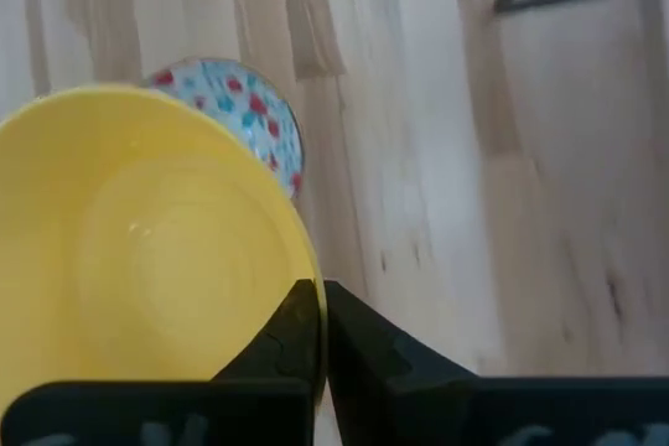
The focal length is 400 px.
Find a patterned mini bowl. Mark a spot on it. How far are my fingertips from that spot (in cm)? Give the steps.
Where the fingertips would meet: at (319, 295), depth ≈ 10.9 cm
Patterned mini bowl: at (221, 87), depth ≈ 25.9 cm
Ahead = object depth - fingertip depth = 25.9 - 10.9 = 15.0 cm
Right of the fingertips ≈ -4.9 cm
Down from the fingertips ≈ -10.8 cm
Total distance = √(ahead² + right² + down²) = √(15.0² + (-4.9)² + (-10.8)²) = 19.1 cm
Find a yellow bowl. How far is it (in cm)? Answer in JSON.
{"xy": [124, 252], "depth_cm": 15.1}
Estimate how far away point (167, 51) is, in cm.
34.6
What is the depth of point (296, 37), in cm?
32.8
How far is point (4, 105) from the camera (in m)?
0.370
